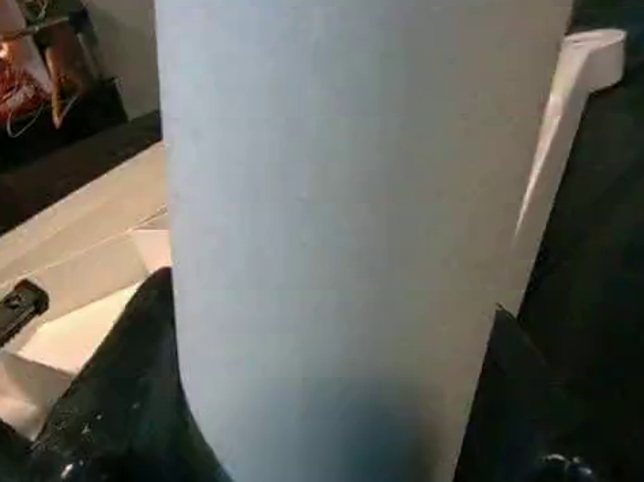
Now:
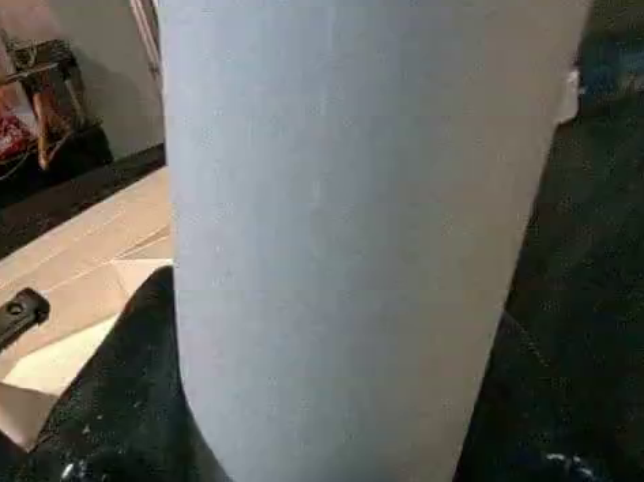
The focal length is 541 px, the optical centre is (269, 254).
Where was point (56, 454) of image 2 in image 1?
on the gripper
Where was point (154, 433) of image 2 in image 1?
on the gripper
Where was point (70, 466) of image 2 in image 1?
on the gripper
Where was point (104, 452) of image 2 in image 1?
on the gripper
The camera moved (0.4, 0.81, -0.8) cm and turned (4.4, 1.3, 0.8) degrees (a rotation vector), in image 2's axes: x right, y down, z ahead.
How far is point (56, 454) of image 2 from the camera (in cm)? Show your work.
In image 1: it moves with the camera, so can't triangulate
Estimated depth ≈ 5.9 cm
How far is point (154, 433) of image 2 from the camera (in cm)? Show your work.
In image 1: it moves with the camera, so can't triangulate
Estimated depth ≈ 6.4 cm
